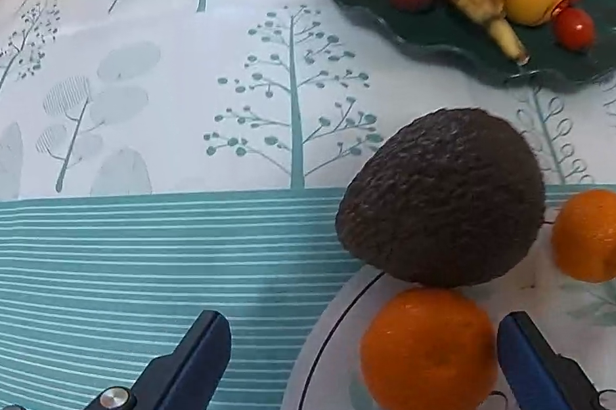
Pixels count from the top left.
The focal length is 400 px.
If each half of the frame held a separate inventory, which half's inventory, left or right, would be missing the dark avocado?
Left.
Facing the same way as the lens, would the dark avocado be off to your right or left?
Right.
